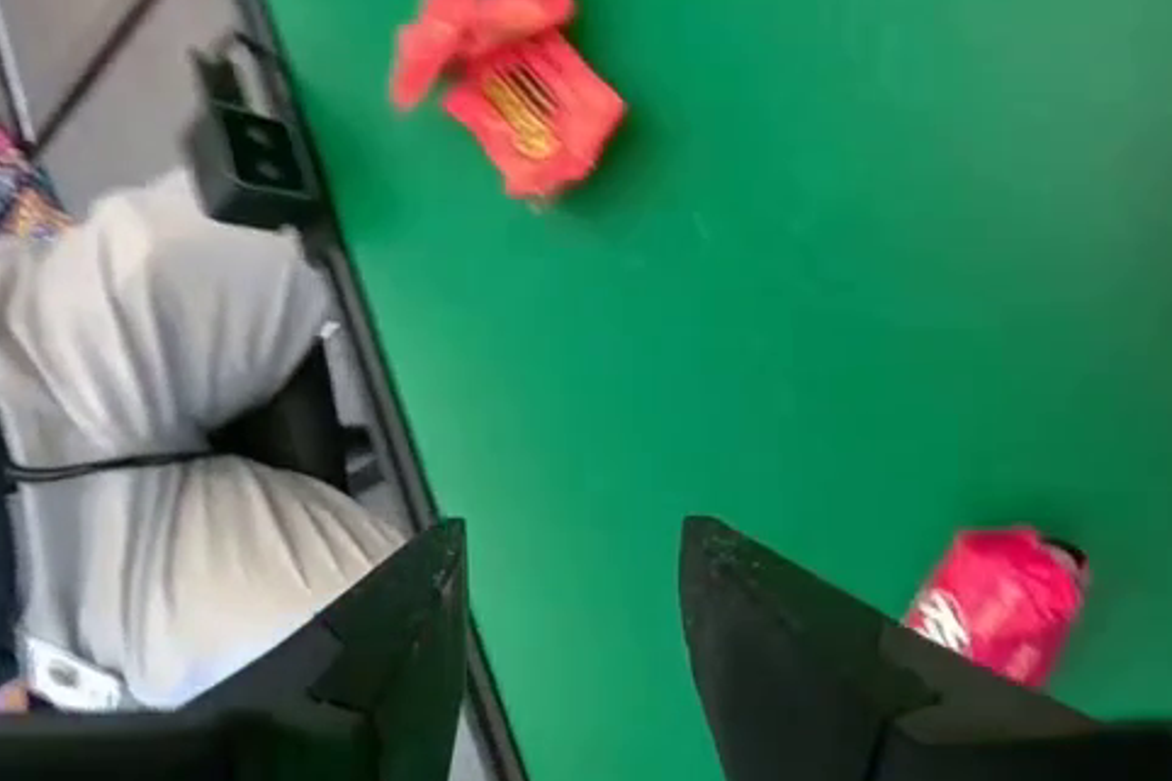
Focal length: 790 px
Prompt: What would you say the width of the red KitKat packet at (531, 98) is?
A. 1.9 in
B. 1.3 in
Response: A. 1.9 in

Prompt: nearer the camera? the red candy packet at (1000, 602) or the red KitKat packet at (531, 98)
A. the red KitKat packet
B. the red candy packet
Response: B. the red candy packet

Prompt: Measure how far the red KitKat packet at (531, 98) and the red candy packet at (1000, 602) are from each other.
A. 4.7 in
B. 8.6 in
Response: B. 8.6 in

